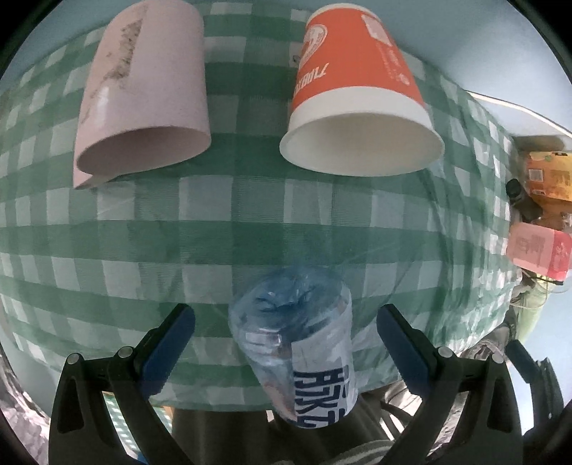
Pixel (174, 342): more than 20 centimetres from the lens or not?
no
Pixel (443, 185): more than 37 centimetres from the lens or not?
no
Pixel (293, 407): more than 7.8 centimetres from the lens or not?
yes
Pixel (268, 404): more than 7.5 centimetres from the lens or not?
yes
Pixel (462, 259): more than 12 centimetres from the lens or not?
yes
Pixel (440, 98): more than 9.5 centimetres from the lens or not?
yes
